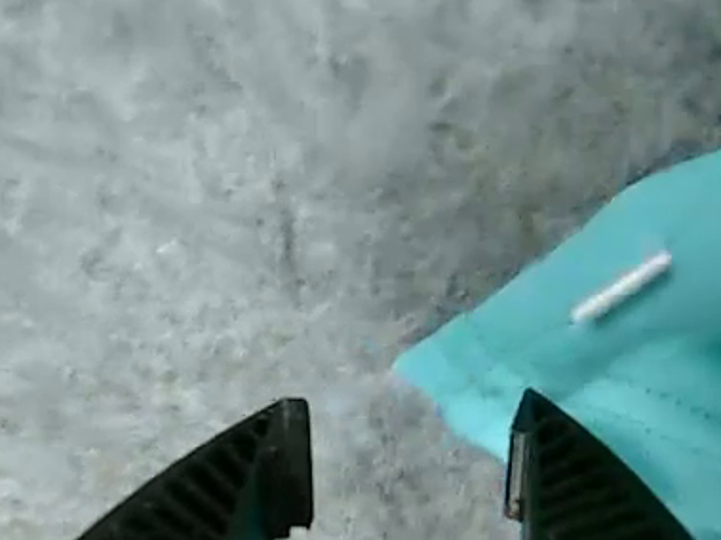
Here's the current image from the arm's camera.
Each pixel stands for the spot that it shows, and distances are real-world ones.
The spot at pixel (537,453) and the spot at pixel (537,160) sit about 5.2cm from each other.
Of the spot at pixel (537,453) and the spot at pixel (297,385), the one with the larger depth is the spot at pixel (297,385).
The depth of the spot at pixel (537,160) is 14.4cm.
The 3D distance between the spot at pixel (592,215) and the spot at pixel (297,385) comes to 5.8cm.
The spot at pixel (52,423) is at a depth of 15.3cm.
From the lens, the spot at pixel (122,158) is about 14.1cm away.
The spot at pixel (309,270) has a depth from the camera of 14.7cm.
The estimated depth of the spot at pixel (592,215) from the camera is 14.6cm.
